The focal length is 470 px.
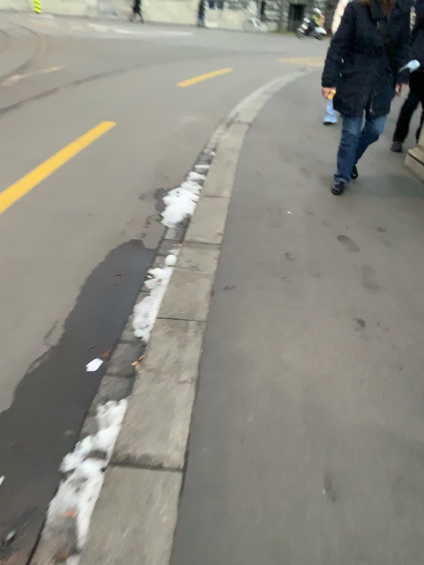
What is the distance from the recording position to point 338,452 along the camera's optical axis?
1563 mm

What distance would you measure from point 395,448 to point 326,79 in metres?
2.68

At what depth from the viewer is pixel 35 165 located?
13.8ft

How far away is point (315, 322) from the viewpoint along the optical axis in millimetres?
2195

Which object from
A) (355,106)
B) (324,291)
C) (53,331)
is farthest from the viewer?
(355,106)

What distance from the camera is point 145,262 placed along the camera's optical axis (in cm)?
282

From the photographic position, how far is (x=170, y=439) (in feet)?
5.19

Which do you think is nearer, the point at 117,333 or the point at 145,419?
the point at 145,419

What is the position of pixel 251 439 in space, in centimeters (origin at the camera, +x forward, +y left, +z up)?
(160, -14, -56)

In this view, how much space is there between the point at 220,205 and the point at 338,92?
3.92ft

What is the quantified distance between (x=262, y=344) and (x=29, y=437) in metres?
0.99

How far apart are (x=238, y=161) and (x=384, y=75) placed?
1409 millimetres

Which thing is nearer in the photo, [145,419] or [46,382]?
[145,419]

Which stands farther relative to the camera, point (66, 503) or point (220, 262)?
point (220, 262)

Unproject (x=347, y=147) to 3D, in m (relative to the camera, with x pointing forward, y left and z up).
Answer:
(3.59, -1.05, 0.99)

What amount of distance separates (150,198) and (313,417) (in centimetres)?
245

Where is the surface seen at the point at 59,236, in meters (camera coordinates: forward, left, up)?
(3.05, 0.99, 0.26)

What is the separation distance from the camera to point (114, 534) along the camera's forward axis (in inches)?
50.8

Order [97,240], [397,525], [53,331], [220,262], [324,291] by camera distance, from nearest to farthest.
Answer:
[397,525] < [53,331] < [324,291] < [220,262] < [97,240]

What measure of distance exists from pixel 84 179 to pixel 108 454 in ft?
9.36

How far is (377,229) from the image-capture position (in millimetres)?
3113

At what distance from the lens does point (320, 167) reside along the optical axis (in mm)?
4199

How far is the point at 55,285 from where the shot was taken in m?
2.55
